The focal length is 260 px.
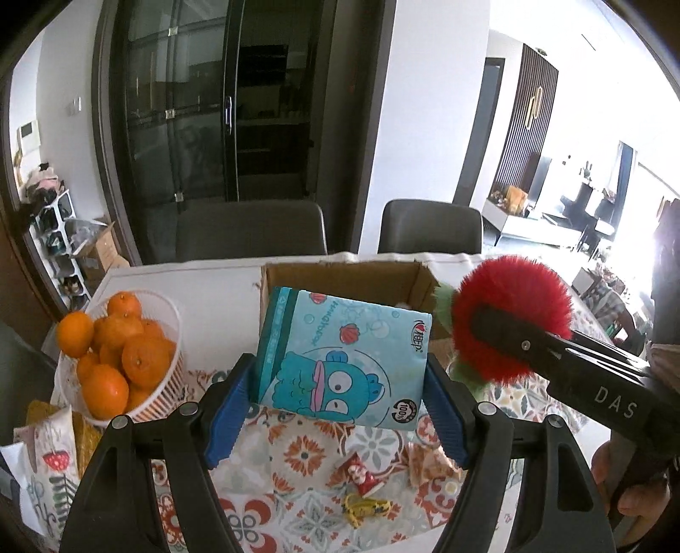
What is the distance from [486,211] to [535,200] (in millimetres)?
869

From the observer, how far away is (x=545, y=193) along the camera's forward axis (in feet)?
7.617

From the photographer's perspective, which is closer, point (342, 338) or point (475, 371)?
point (342, 338)

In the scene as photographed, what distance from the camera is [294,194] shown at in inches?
101.51

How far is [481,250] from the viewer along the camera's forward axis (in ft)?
2.506

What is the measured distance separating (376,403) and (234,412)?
5.3cm

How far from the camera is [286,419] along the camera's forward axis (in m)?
0.325

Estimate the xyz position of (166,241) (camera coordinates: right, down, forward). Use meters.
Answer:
(-1.109, -0.312, 1.424)

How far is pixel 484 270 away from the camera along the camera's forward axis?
0.424ft

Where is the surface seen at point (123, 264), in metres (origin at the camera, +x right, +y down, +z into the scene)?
(-1.374, -0.158, 1.267)

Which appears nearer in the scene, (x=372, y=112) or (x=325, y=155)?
(x=372, y=112)

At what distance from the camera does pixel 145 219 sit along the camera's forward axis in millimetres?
1282

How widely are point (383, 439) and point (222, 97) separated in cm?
146.5

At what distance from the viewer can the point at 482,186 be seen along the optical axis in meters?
2.458

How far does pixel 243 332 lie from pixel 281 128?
9.725ft

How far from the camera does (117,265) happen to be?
3.967 ft

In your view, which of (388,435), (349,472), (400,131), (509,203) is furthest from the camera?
(509,203)

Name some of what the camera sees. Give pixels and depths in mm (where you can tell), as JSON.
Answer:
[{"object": "printed cloth", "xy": [47, 460]}, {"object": "blue cartoon tissue pack", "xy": [344, 357], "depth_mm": 98}, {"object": "open cardboard box", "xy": [340, 277], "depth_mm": 362}]
